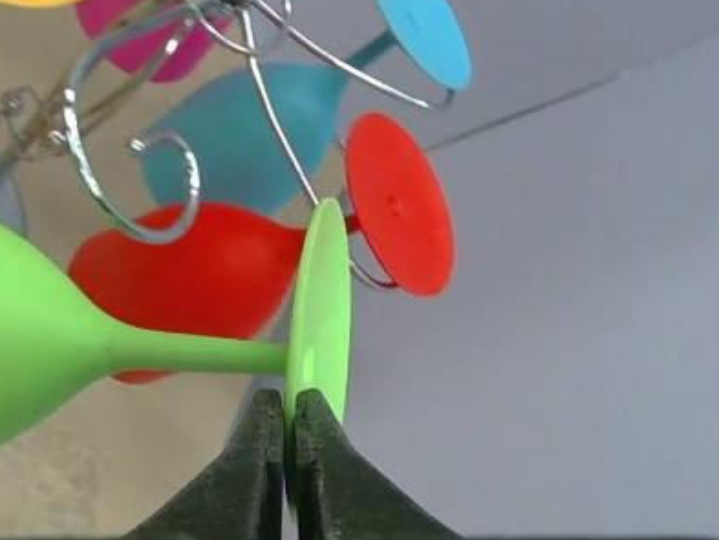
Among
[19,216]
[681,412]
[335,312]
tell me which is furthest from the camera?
[19,216]

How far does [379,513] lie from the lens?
8.0cm

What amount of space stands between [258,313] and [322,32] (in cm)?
54.1

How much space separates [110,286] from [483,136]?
0.564 meters

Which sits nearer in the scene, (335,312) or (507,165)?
(335,312)

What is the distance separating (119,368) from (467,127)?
699mm

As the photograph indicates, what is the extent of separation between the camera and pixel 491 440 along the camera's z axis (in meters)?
0.507

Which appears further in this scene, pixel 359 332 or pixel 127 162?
pixel 359 332

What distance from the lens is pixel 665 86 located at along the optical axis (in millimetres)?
679

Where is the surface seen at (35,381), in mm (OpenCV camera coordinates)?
(-77, 26, 162)

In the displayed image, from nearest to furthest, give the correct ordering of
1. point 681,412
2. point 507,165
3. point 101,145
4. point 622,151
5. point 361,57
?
point 361,57, point 681,412, point 101,145, point 622,151, point 507,165

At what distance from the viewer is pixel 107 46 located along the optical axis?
193 mm

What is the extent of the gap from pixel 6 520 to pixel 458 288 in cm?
40.5

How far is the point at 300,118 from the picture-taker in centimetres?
35.9

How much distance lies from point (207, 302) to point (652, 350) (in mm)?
318

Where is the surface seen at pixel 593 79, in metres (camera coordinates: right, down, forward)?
(0.230, -0.187, 0.744)

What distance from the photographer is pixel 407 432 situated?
1.820 feet

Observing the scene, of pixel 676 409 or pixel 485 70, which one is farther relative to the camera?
pixel 485 70

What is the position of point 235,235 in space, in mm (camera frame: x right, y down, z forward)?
(-53, -14, 301)

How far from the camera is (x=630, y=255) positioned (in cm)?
55.9

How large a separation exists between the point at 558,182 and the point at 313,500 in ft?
2.045

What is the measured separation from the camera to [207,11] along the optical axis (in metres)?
0.257

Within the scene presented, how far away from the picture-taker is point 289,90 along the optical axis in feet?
1.166
